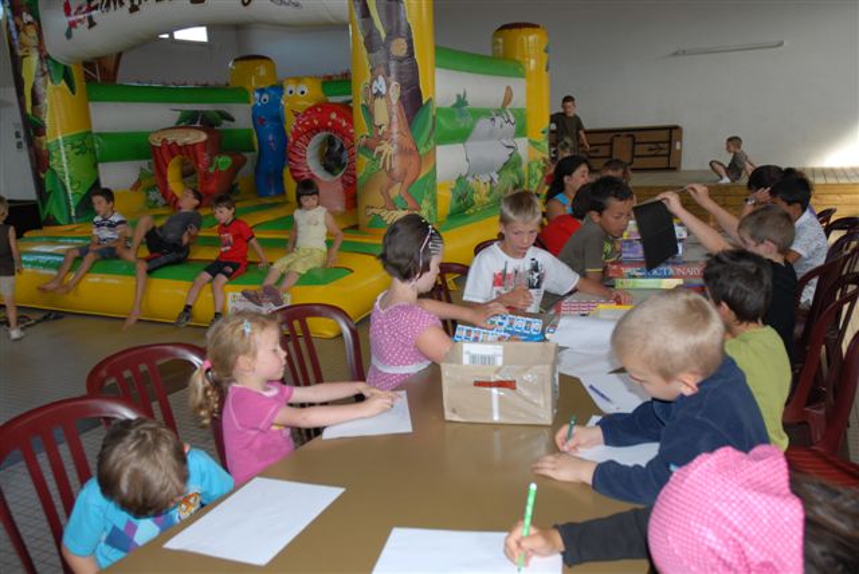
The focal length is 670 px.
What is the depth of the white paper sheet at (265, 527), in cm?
127.0
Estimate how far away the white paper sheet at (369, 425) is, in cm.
165.4
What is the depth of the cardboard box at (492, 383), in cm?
159.7
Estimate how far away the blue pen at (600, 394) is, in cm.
180.3
